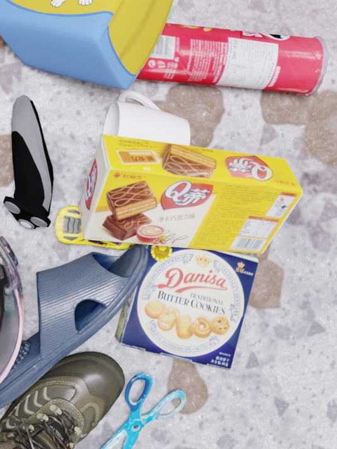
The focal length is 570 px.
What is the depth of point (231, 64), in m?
0.658
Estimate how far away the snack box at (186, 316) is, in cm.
71.2
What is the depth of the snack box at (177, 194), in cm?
65.6
